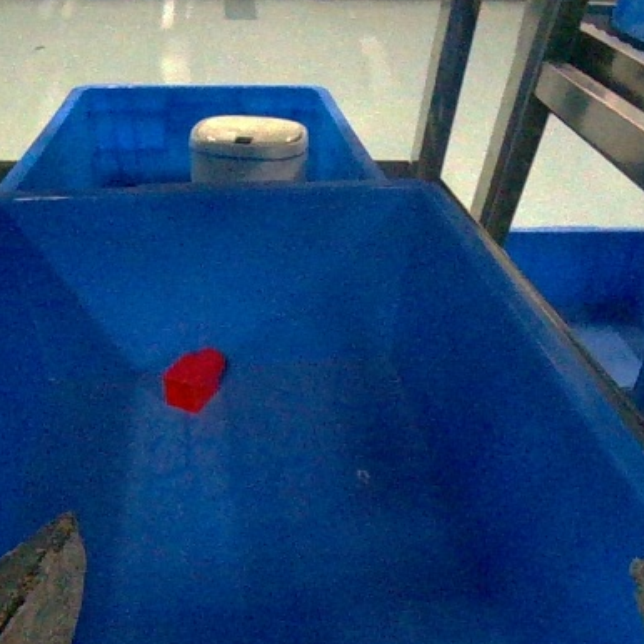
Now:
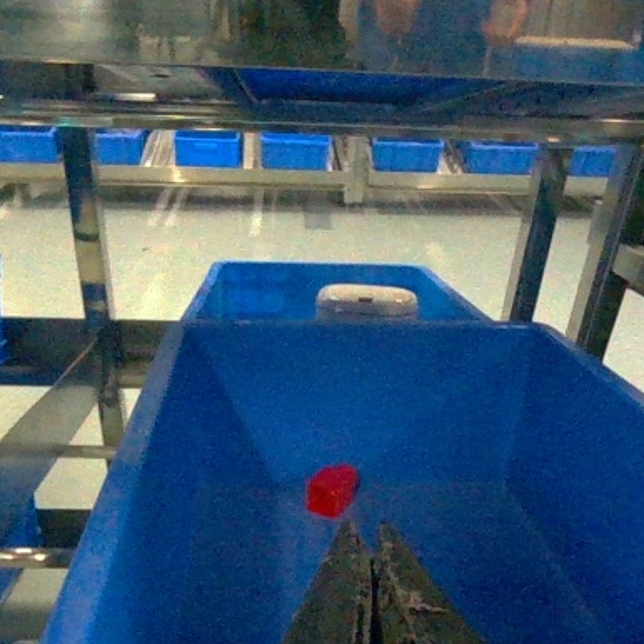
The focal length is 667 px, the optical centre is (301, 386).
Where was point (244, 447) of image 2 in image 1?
[93, 336]
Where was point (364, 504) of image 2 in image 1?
[232, 392]
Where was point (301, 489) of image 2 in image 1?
[160, 379]
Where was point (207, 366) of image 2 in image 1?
[32, 247]
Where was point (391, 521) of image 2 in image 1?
[259, 412]
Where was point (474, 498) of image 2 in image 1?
[354, 379]
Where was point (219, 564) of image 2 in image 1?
[62, 477]
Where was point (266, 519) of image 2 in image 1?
[120, 418]
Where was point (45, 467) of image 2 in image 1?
out of view
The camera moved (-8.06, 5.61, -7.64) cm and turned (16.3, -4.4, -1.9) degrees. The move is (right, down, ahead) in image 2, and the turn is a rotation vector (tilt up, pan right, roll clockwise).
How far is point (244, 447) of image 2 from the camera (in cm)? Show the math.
In image 1: (93, 336)
Lens distortion: small
Corrected for the turn = (93, 336) rotated by (-16.3, 4.4, 1.9) degrees = (144, 521)
Parallax in x = 144 - 244 = -100 px
Pixels from centre = 144 - 301 = -157 px
Depth = (focal length × move right - pixels from centre × move ahead) / parallax = (667 × (-8.06) - (-157) × (-7.64)) / (-100) = (-5376.02 - 1199.48) / (-100) = -6575.5 / (-100) = 65.8 cm
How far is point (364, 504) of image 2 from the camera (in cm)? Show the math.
In image 1: (232, 392)
Lens distortion: small
Corrected for the turn = (232, 392) rotated by (-16.3, 4.4, 1.9) degrees = (278, 586)
Parallax in x = 278 - 364 = -86 px
Pixels from centre = 278 - 301 = -23 px
Depth = (focal length × move right - pixels from centre × move ahead) / parallax = (667 × (-8.06) - (-23) × (-7.64)) / (-86) = (-5376.02 - 175.72) / (-86) = -5551.74 / (-86) = 64.6 cm
